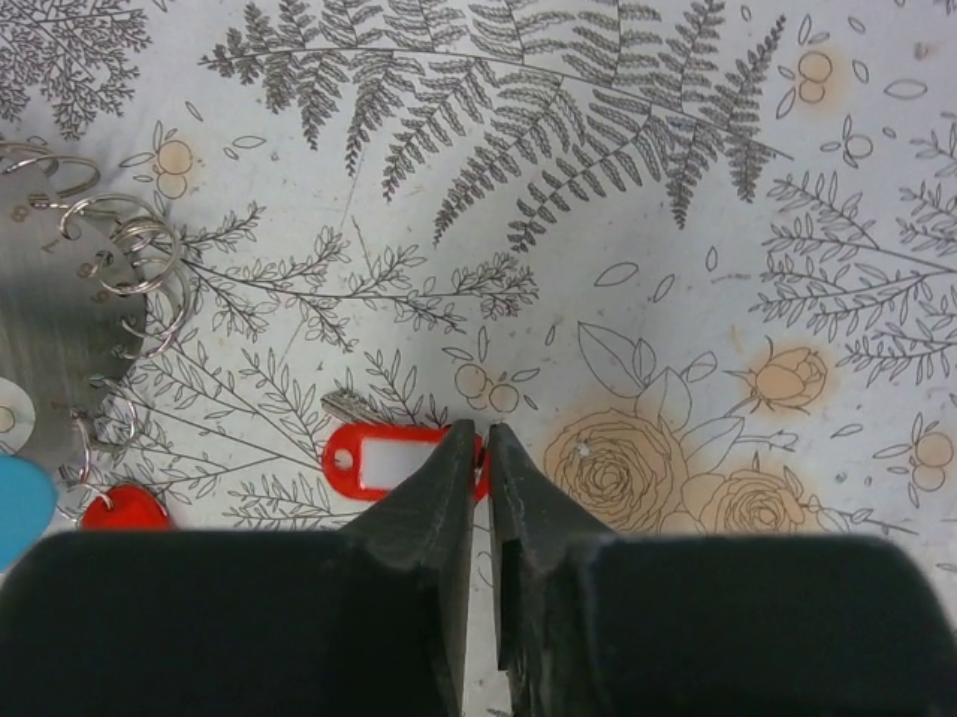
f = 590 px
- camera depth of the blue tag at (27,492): 0.152 meters.
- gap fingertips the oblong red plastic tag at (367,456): 0.035 meters.
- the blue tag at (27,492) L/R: Left.
